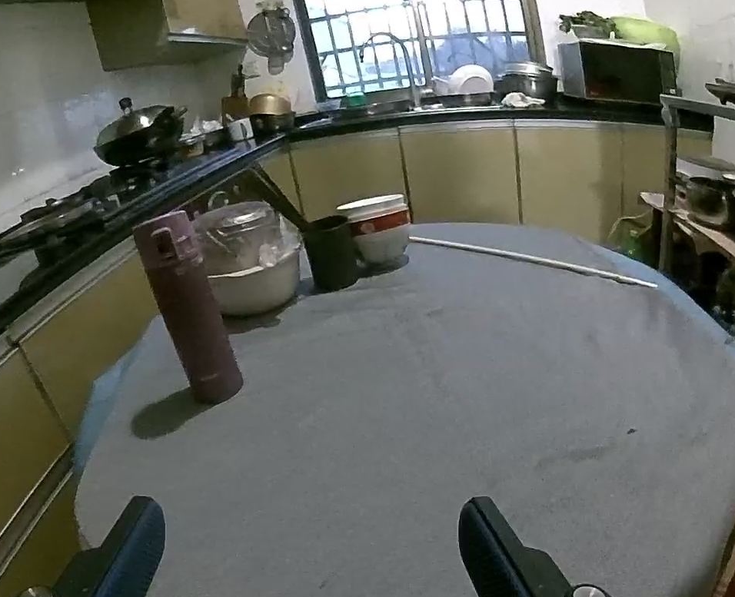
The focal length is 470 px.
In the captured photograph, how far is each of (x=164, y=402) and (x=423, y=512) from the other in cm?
34.9

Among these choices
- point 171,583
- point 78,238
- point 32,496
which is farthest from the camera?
point 78,238

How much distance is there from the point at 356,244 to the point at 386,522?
0.498m

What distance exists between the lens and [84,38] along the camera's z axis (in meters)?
1.339

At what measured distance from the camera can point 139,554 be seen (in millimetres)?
87

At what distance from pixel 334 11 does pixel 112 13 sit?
45.35 inches

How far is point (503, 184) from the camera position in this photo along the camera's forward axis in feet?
5.560

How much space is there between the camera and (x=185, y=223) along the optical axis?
17.85 inches

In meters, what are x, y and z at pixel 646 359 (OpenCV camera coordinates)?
(0.327, 0.055, 0.482)

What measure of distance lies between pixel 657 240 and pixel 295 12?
1.899 meters

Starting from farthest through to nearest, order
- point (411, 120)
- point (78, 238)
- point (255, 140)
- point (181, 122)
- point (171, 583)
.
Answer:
1. point (255, 140)
2. point (411, 120)
3. point (181, 122)
4. point (78, 238)
5. point (171, 583)

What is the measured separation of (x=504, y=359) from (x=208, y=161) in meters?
1.107

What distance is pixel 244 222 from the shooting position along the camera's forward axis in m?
0.662

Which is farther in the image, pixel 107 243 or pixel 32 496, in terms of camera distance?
pixel 107 243

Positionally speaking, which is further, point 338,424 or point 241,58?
point 241,58

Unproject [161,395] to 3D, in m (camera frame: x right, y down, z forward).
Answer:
(-0.257, 0.117, 0.546)

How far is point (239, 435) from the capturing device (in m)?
0.462

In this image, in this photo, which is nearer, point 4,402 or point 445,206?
point 4,402

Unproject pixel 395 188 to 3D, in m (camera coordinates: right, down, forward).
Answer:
(0.112, -0.418, 1.768)

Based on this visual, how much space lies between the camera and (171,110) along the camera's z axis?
1272 mm

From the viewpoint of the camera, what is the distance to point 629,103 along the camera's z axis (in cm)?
159.8

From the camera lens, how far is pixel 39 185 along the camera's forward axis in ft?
3.847

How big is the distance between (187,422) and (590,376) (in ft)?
1.475
